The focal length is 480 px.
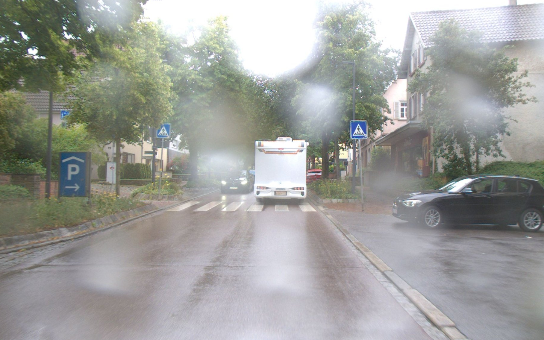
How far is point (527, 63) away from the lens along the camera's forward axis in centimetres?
2579

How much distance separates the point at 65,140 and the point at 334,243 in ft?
52.1

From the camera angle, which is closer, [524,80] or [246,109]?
[524,80]

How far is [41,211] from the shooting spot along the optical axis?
39.6 ft

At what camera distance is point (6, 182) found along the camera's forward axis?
18.5 m

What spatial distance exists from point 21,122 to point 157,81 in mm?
6498

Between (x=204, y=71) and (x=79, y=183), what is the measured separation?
21098 millimetres

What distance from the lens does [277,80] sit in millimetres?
29028

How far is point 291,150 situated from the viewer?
2031cm

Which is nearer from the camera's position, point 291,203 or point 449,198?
point 449,198

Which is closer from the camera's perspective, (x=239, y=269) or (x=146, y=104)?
(x=239, y=269)

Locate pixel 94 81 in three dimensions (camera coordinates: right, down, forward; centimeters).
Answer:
(-617, -292, 1688)

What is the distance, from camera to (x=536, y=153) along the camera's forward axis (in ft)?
83.4

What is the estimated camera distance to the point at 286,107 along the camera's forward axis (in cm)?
2949

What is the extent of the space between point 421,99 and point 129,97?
1880cm

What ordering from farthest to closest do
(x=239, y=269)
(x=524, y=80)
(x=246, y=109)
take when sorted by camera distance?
(x=246, y=109)
(x=524, y=80)
(x=239, y=269)

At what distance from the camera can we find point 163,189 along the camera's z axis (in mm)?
23676

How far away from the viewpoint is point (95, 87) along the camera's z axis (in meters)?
14.9

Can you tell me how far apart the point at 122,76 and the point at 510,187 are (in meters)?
12.3

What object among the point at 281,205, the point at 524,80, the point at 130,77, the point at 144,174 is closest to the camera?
the point at 130,77

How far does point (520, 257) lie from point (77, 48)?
32.9 feet

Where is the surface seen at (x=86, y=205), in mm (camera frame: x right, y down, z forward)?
(-4951, 902, 12979)

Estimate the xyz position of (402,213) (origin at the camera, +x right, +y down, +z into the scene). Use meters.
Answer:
(3.60, 1.14, 13.24)
